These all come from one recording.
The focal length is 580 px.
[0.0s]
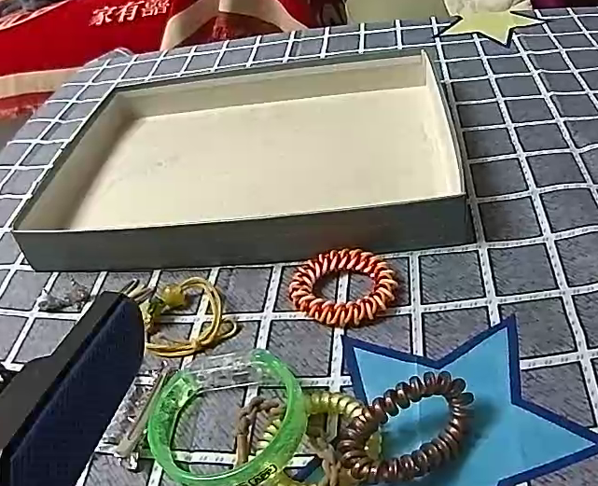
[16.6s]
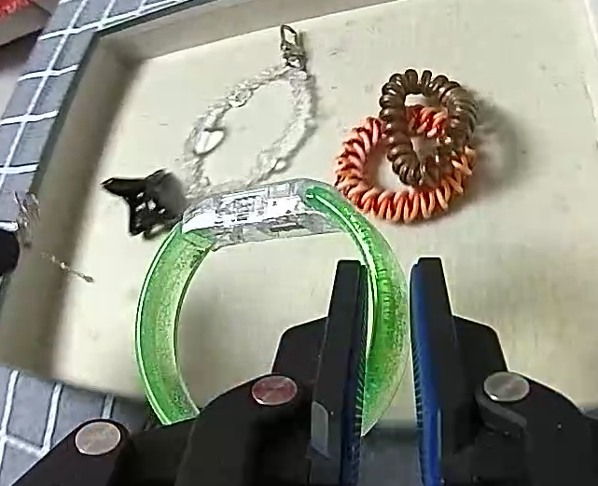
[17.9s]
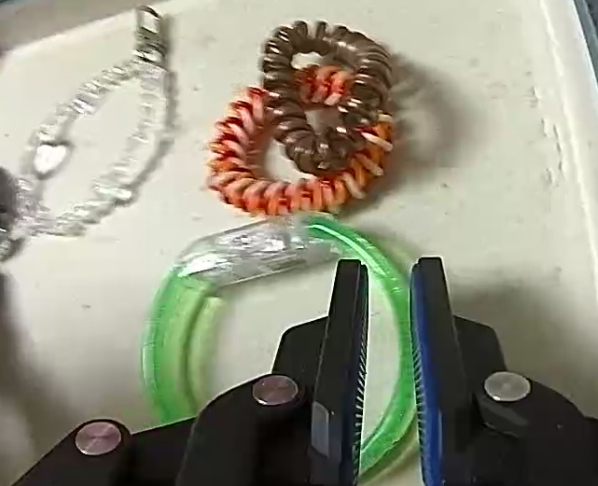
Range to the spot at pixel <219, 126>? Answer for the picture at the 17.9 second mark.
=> Close to 17.8 centimeters.
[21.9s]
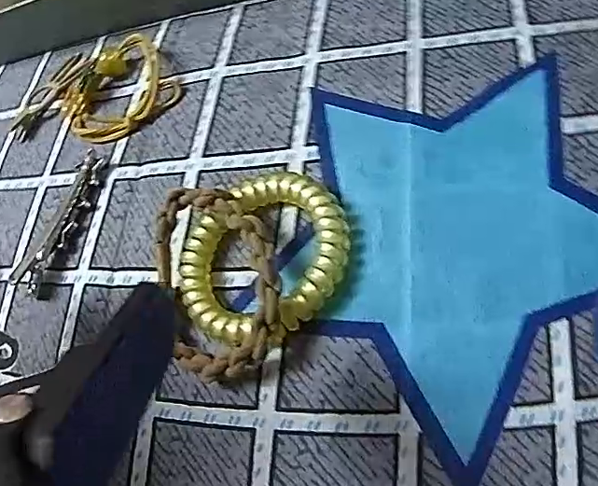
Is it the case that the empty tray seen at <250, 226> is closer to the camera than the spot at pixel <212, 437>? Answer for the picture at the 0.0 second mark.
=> no
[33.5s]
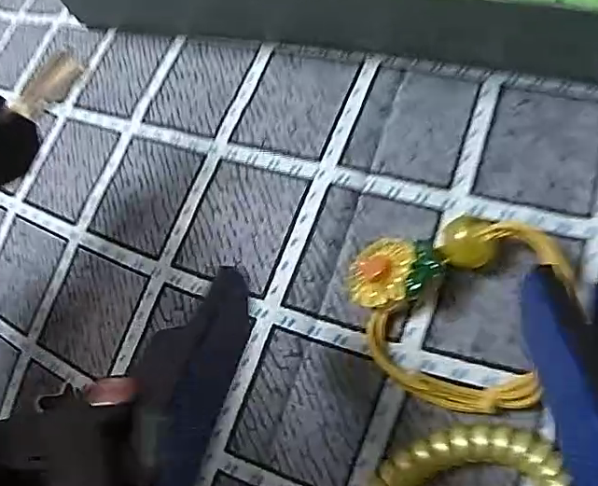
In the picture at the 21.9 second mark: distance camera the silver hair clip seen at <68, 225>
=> Estimated at 21.4 centimeters.
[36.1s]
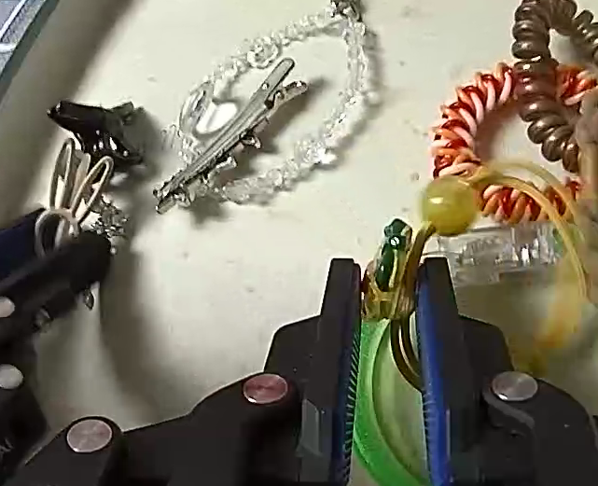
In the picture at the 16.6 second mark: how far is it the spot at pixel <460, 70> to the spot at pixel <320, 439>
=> Straight line: 20.3 centimeters.
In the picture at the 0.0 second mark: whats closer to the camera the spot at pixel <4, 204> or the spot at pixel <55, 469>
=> That's the spot at pixel <55, 469>.
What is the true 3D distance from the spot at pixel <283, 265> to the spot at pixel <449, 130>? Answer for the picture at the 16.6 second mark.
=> I'd say 8.7 centimeters.
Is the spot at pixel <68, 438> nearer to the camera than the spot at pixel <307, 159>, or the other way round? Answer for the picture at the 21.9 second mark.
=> Should be the spot at pixel <68, 438>.
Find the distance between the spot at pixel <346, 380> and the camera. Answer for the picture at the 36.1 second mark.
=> About 8.5 centimeters from the camera.
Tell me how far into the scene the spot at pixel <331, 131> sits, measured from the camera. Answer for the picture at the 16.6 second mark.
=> I'd estimate 25.5 centimeters.
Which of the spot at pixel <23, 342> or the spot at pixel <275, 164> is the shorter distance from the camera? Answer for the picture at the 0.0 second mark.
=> The spot at pixel <23, 342>, I think.
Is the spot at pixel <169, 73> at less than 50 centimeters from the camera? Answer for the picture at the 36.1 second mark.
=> yes
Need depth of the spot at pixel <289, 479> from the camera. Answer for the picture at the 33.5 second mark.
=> Roughly 14.1 centimeters from the viewpoint.
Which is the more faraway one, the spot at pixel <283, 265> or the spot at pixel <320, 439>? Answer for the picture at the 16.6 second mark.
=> It's the spot at pixel <283, 265>.
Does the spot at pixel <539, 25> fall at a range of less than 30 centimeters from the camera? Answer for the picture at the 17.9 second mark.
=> yes
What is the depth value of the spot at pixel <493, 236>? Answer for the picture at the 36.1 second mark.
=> That's 12.9 centimeters.
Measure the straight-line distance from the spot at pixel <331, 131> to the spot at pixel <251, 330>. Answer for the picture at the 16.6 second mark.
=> About 9.5 centimeters.
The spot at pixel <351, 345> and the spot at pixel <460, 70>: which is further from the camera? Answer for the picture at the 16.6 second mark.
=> the spot at pixel <460, 70>
